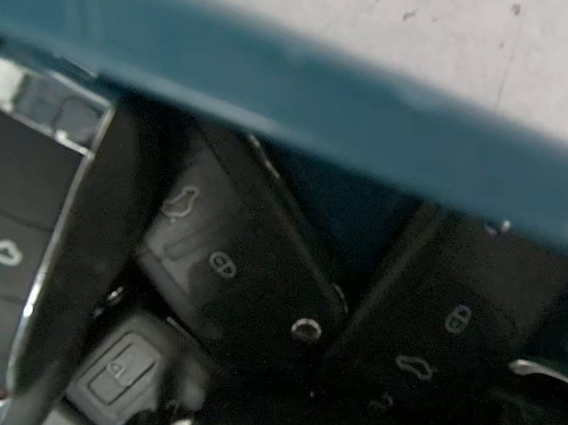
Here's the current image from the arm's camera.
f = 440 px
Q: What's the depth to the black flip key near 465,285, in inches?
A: The camera is 3.2 inches from the black flip key near 465,285.
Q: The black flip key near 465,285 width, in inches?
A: roughly 1.2 inches
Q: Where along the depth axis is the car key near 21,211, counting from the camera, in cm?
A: Its depth is about 6.2 centimeters.
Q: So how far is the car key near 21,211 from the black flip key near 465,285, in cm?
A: ~7.2 centimeters
